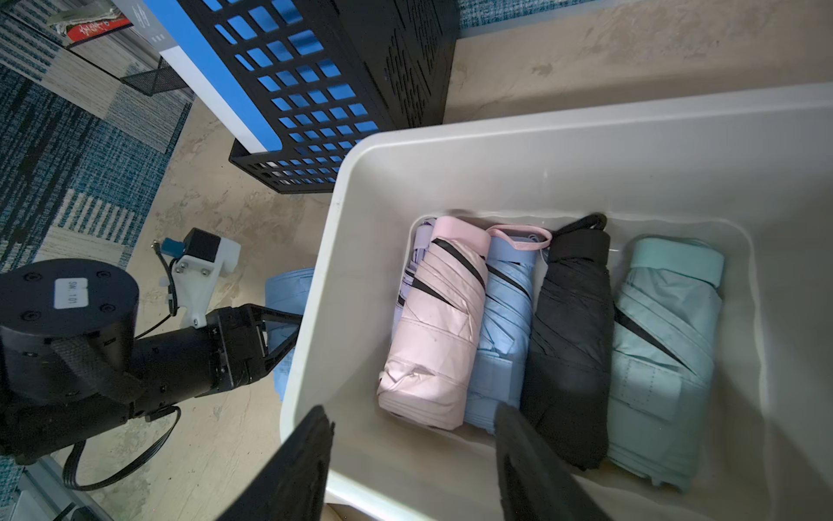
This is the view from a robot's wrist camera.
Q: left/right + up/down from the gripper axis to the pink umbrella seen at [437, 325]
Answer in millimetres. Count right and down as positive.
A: [18, 53]
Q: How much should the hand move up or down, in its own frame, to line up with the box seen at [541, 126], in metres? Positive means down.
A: -0.075
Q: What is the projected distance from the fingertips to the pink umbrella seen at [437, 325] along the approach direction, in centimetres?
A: 11.4
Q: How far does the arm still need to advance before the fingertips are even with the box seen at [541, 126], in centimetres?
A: 12.9
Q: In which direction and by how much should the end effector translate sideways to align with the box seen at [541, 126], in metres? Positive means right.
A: 0.077
